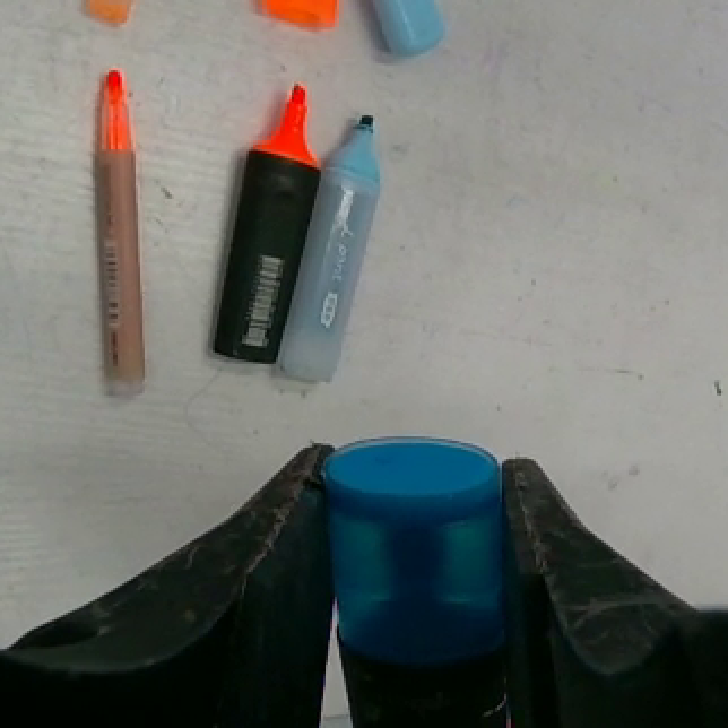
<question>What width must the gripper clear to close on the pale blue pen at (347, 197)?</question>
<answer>2.2 cm.</answer>
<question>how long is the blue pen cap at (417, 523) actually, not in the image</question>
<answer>3.5 cm.</answer>
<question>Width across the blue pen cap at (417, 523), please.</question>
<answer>1.9 cm.</answer>
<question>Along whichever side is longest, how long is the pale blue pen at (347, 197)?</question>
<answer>10.3 cm.</answer>
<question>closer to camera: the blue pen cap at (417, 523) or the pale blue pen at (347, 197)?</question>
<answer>The blue pen cap.</answer>
